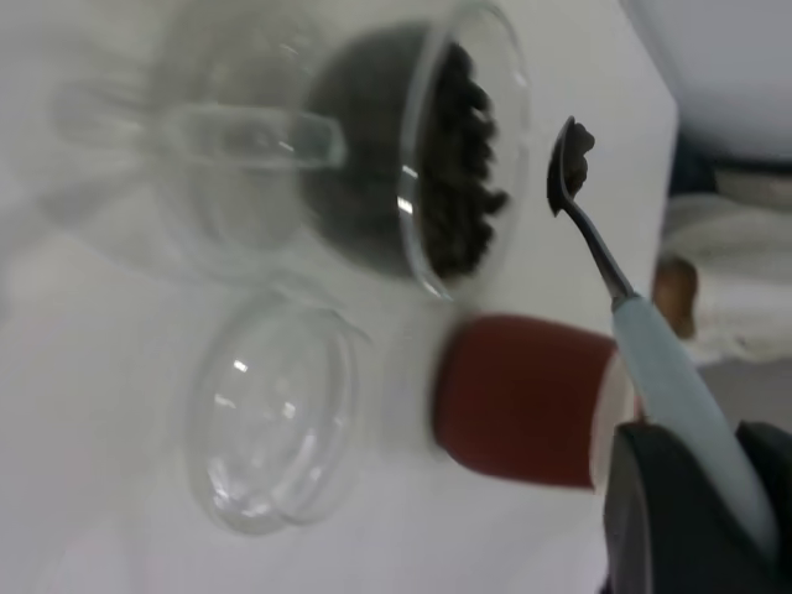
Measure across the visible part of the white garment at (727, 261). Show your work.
Physical size ≈ 20.7 cm
Opposite edges: (727, 199), (727, 358)
Size in the image = 358 − 199 = 159 px
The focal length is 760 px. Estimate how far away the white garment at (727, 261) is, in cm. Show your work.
Distance from the camera = focal length × physical size ÷ size in the image = 760 × 20.7 ÷ 159 = 98.9 cm
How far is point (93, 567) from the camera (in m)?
0.224
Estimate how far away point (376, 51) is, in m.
0.207
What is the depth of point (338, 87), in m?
0.208
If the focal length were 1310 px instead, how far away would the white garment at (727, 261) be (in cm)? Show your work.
Distance from the camera = focal length × physical size ÷ size in the image = 1310 × 20.7 ÷ 159 = 170.5 cm
